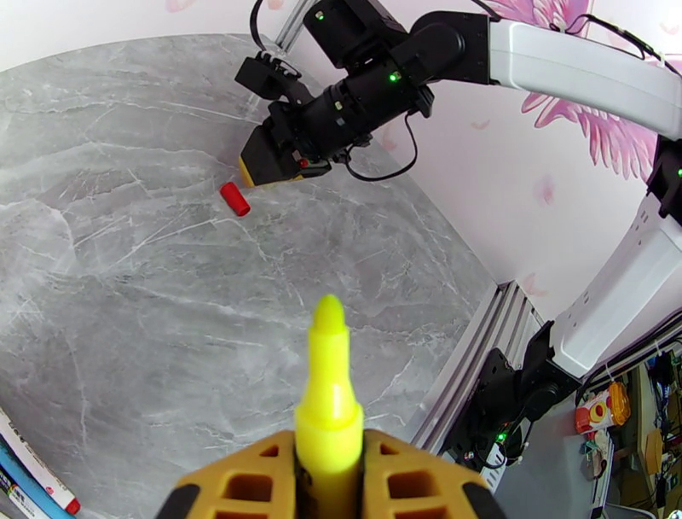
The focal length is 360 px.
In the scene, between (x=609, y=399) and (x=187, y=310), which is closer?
(x=187, y=310)

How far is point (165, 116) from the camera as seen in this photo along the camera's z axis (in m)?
0.388

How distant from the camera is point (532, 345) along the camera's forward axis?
0.362 metres

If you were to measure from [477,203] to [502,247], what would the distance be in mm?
98

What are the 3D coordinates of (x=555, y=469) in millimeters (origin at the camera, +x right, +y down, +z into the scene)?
(377, 338, 438)

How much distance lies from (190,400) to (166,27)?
1.987 feet

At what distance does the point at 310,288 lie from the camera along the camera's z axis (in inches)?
14.76

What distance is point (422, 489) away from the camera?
70mm

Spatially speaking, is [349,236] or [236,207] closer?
[236,207]

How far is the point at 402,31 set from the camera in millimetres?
252

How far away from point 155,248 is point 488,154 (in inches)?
22.20

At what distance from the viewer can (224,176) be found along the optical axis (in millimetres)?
390

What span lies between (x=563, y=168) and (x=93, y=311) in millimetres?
701

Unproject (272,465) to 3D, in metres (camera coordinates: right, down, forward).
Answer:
(-0.014, 0.044, 0.071)

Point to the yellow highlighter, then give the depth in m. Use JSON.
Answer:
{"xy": [327, 368], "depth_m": 0.067}

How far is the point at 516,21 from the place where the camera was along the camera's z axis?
183 millimetres

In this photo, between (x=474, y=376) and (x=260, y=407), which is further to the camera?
(x=474, y=376)

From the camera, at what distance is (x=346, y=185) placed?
0.502 meters
